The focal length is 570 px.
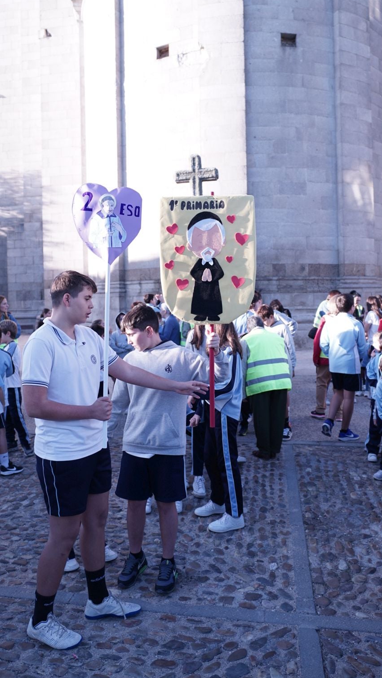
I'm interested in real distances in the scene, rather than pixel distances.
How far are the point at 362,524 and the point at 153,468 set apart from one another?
1.98 metres

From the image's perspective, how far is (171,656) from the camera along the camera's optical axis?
3077 millimetres

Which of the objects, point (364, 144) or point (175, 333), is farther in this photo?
point (364, 144)

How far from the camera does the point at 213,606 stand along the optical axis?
3569 millimetres

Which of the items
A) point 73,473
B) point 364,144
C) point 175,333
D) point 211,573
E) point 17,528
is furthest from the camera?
point 364,144

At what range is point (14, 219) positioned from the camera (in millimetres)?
23532

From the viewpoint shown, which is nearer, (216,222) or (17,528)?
(216,222)

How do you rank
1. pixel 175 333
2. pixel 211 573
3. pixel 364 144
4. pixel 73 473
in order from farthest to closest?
pixel 364 144, pixel 175 333, pixel 211 573, pixel 73 473

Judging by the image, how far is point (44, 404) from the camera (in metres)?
2.90

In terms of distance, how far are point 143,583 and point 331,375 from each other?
4273 mm

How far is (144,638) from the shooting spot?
10.7ft

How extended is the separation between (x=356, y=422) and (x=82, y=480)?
5.74 meters

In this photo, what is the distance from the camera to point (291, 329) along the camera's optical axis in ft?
25.5

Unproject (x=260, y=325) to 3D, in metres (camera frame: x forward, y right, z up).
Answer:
(6.50, 0.79, 0.15)

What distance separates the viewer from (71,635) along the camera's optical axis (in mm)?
3176

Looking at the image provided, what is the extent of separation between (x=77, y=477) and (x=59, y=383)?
0.51 m

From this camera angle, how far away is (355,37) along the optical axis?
15.1 metres

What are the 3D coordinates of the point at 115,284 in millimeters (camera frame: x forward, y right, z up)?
(15996, -2122, 1552)

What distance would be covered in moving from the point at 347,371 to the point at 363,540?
9.26 feet

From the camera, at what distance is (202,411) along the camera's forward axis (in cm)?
542

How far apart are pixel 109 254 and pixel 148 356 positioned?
72 cm

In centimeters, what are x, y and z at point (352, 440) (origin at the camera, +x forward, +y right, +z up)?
(706, 197, -124)

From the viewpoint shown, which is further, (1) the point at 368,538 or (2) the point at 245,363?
(2) the point at 245,363
